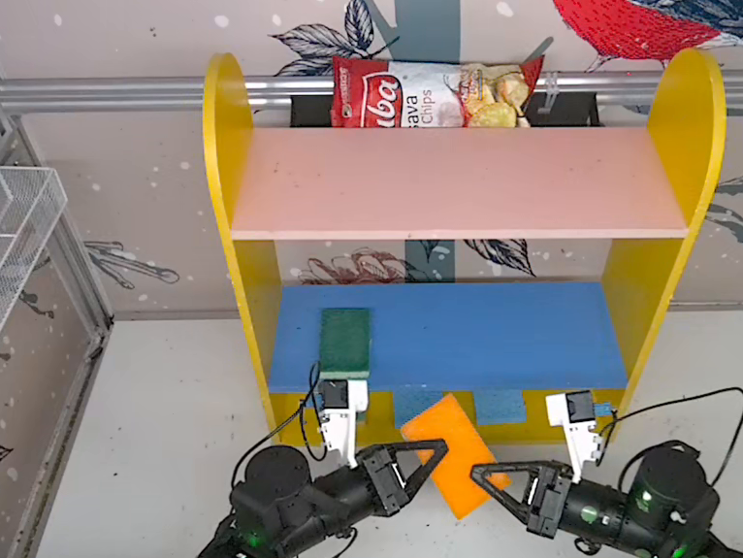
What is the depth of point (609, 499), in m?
0.686
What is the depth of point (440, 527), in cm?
97.4
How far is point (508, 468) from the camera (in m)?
0.726
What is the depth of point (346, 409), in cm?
71.0
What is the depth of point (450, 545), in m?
0.955
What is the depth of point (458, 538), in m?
0.963
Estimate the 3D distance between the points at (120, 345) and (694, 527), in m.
0.969
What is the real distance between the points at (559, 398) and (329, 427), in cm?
23.5
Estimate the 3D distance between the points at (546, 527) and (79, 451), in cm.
73.8
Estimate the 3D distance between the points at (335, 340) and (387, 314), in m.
0.098
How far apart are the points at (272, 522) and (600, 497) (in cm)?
31.6
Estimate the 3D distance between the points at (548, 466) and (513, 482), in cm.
4.5
